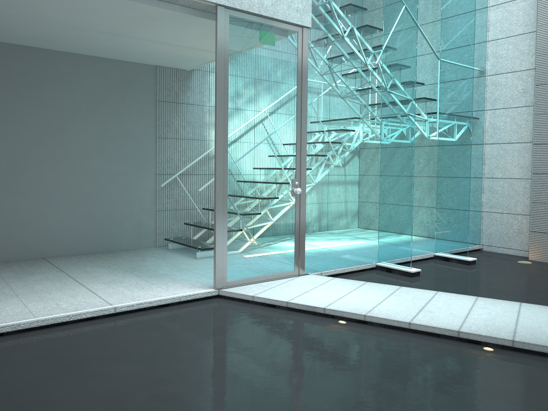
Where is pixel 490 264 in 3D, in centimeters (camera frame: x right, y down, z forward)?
(220, 77, 482)

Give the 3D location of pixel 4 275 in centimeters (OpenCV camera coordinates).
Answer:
(-217, 70, 383)

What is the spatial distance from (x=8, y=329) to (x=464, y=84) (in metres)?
4.46

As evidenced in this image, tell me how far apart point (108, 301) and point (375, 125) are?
2.79m

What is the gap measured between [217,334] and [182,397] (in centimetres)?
74

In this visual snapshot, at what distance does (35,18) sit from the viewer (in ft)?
11.8

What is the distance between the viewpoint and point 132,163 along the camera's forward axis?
5078 mm

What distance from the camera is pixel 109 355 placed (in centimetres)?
237

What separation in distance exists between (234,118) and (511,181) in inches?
141

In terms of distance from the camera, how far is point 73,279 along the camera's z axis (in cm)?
373

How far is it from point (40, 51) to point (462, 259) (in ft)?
15.1

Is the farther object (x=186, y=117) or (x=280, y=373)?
(x=186, y=117)

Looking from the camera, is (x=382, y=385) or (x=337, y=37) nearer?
(x=382, y=385)

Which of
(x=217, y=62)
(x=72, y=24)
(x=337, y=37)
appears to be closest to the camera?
(x=217, y=62)

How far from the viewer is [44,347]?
8.10ft

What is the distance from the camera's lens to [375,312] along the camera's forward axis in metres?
2.94

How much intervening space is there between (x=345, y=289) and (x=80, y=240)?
2798 mm

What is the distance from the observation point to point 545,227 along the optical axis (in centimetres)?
497

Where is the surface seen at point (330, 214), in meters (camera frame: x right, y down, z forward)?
(0.49, 0.22, 4.14)

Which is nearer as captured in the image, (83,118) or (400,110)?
(400,110)

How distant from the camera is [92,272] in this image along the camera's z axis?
3967 millimetres

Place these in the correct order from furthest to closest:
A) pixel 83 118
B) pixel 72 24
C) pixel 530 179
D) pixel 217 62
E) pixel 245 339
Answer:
pixel 530 179 → pixel 83 118 → pixel 72 24 → pixel 217 62 → pixel 245 339

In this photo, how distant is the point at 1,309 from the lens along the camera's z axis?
292 centimetres
